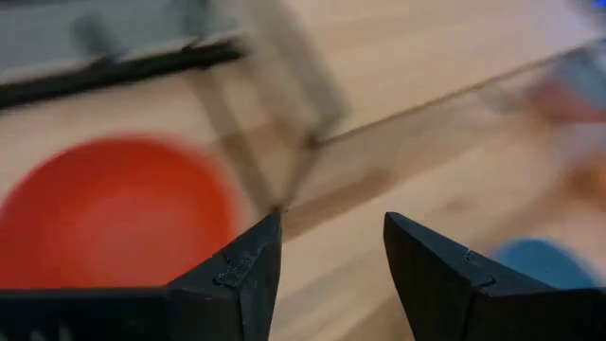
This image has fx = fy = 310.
Operator: Please estimate how far point (184, 170) lies from point (241, 108).
A) 12.1 centimeters B) 20.7 centimeters
Robot: A
Operator: camera to point (194, 208) distance pls
A) 27.1 centimeters B) 48.9 centimeters
Robot: A
Operator: hey which is further back, point (394, 21) or point (28, 63)
A) point (394, 21) B) point (28, 63)
Robot: B
Operator: What's the camera depth reading for point (119, 234)?
A) 41.9 centimeters B) 25.9 centimeters C) 16.0 centimeters D) 67.7 centimeters
Robot: B
Operator: Which is the far one, point (241, 108) or point (133, 195)?
A) point (133, 195) B) point (241, 108)
Robot: B
Operator: Give me the depth of point (184, 170).
A) 26.9 centimeters B) 54.1 centimeters
Robot: A
